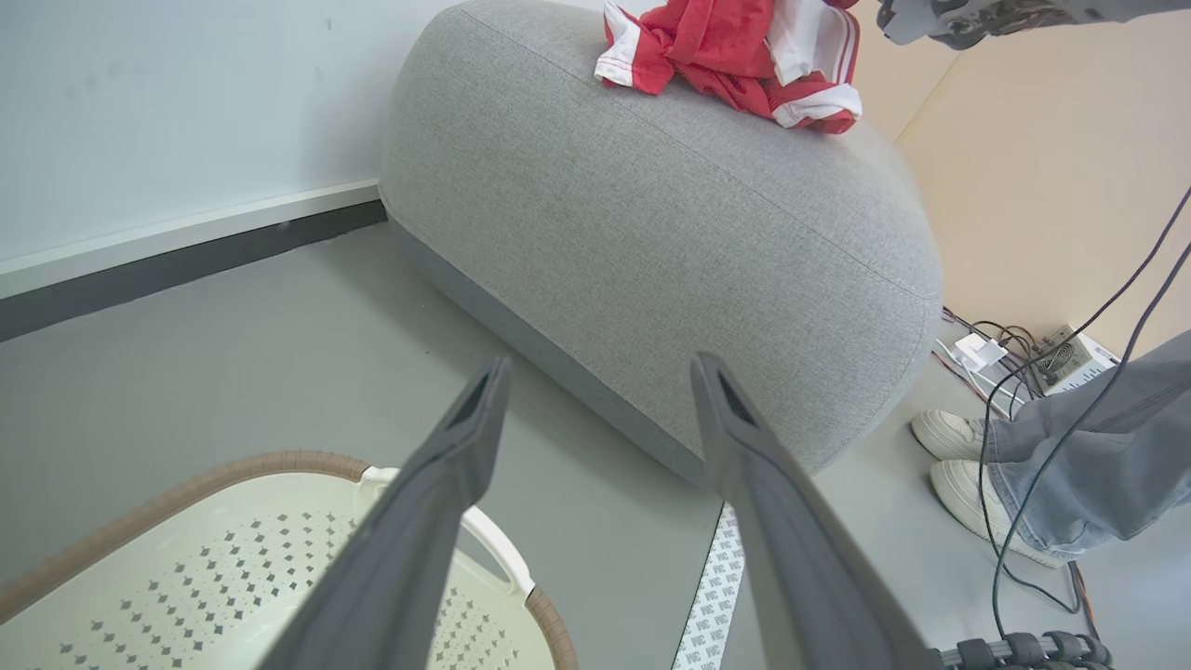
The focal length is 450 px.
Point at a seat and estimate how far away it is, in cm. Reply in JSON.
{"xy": [669, 234], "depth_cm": 36.5}
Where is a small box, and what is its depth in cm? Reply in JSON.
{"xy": [1060, 353], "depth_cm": 107.8}
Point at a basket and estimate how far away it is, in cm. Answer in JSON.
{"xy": [278, 462], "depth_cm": 23.9}
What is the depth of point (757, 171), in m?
0.36
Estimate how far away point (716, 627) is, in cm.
41.4
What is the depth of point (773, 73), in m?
0.37
